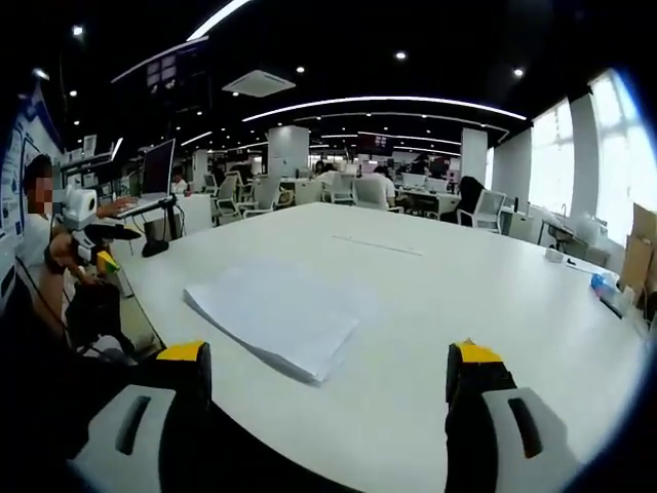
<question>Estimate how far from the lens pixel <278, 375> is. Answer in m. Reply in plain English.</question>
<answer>Pixel <278, 375> appears at a camera distance of 0.215 meters.</answer>
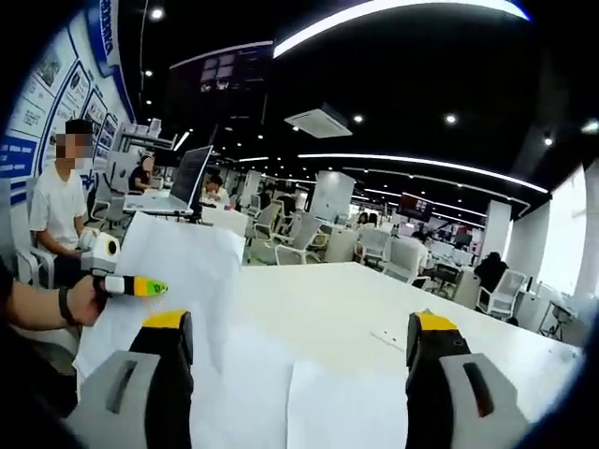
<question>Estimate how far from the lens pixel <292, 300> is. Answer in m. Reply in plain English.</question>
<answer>Pixel <292, 300> appears at a camera distance of 0.497 meters.</answer>
